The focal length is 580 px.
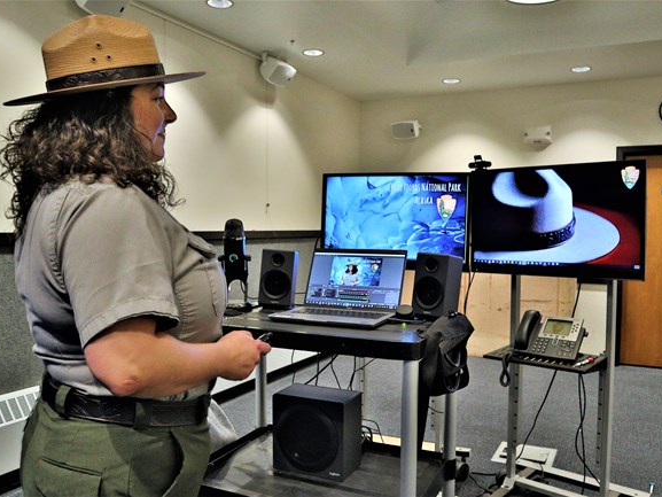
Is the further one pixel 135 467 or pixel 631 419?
pixel 631 419

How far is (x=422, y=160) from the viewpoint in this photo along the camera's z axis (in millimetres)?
5644

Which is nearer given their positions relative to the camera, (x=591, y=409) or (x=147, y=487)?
(x=147, y=487)

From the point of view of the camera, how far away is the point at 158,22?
134 inches

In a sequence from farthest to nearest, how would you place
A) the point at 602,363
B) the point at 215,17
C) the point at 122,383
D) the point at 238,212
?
the point at 238,212, the point at 215,17, the point at 602,363, the point at 122,383

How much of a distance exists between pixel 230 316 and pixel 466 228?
1261 mm

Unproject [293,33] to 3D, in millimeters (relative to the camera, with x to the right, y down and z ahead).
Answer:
(-245, -1392, 3777)

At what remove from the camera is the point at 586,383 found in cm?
447

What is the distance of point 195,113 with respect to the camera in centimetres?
370

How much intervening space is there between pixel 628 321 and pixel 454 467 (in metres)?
3.58

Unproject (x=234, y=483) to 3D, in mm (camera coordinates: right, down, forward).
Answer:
(-343, 838, 2079)

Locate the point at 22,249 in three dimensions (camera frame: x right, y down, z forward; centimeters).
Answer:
(-56, 0, 106)

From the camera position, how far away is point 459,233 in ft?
9.18

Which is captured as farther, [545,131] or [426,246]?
[545,131]

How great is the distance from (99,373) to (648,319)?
508cm

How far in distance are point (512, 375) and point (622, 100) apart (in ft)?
11.2

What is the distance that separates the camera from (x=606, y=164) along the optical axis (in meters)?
2.21

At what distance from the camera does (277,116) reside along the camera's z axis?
14.9ft

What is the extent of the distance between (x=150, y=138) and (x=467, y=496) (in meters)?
2.15

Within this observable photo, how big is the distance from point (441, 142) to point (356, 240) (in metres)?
2.83

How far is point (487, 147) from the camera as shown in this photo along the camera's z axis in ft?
17.7

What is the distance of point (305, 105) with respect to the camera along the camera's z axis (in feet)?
16.1

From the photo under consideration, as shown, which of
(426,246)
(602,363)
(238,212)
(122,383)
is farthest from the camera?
(238,212)
